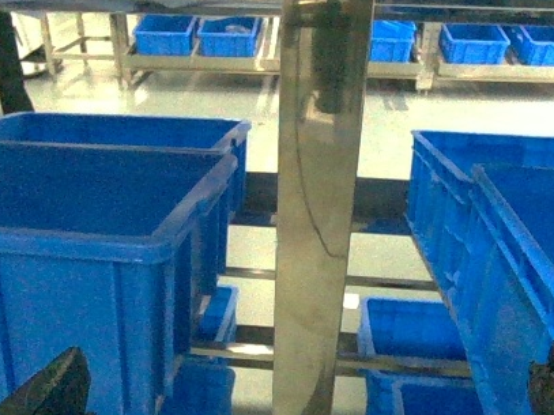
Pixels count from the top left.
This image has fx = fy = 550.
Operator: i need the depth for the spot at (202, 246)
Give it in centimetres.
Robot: 58.8 cm, roughly.
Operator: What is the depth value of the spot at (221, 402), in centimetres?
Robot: 86.4 cm, roughly.
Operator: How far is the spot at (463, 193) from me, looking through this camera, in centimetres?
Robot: 63.4 cm or so.
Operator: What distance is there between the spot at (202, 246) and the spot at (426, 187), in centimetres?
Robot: Roughly 39.2 cm in a straight line.
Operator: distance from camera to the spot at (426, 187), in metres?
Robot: 0.827 m from the camera.
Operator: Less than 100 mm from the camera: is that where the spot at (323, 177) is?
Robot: No
